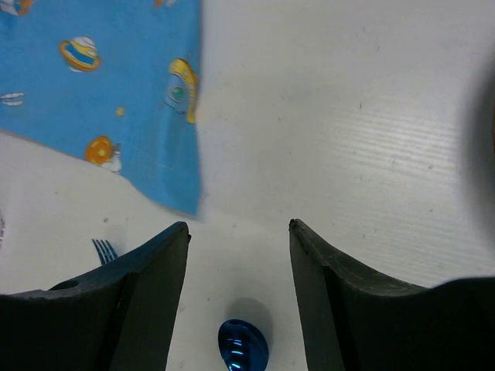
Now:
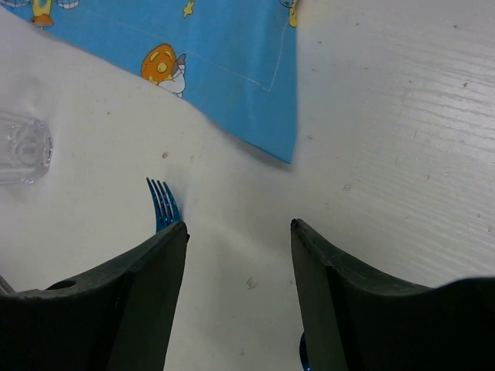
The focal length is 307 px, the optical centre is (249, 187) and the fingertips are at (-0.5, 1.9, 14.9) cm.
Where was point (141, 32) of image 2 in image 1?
[82, 126]
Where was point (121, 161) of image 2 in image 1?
[68, 228]
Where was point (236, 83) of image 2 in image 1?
[153, 164]
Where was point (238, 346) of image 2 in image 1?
[178, 360]
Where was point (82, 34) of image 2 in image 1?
[28, 128]
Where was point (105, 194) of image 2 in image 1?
[56, 257]
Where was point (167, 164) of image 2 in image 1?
[108, 226]
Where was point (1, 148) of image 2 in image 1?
out of view
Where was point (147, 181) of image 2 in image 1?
[92, 241]
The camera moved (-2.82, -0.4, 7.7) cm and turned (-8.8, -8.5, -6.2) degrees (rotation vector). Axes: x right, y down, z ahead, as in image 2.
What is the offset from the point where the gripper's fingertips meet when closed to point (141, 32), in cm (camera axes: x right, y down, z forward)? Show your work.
Match in image 1: (82, 126)
Lens distortion: small
With the camera's turn undone = (82, 126) rotated by (8.8, 8.5, 6.2) degrees = (141, 66)
Shift in y = 66 − 32 = 34 px
Pixels from centre = 66 − 187 = -121 px
Depth = (focal length × move down − pixels from centre × move ahead) / shift = (307 × (-0.4) − (-121) × 7.7) / 34 = (-122.8 − (-931.7)) / 34 = 808.9 / 34 = 23.8 cm
Right of the camera ≈ -8.5 cm
Down from the camera ≈ -12.2 cm
From the fingertips = (right, down, depth) − fingertips = (-8.5, -12.2, 23.8) − (-0.5, 1.9, 14.9) = (-8.0, -14.1, 8.9) cm
Between the fingers? no
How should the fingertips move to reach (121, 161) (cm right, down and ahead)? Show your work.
Match in image 1: (68, 228)
Lens distortion: small
With the camera's turn undone = (68, 228) rotated by (8.8, 8.5, 6.2) degrees = (125, 163)
Shift in x = 125 − 121 = 4 px, too small to triangulate
Depth by eye ≈ 24.2 cm
Right of the camera = (x − centre x) × depth / focal length = (121 − 249) × 24.2 / 307 = -10.1 cm
Down from the camera = (y − centre y) × depth / focal length = (161 − 187) × 24.2 / 307 = -2.0 cm
From the fingertips = (right, down, depth) − fingertips = (-10.1, -2.0, 24.2) − (-0.5, 1.9, 14.9) = (-9.6, -3.9, 9.3) cm
Between the fingers? no
